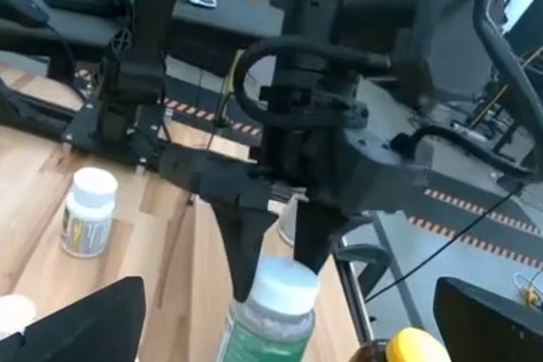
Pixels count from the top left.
The green label seen at x=264, y=343: nearer than 10 cm to the end effector's fingertips? (Y/N) N
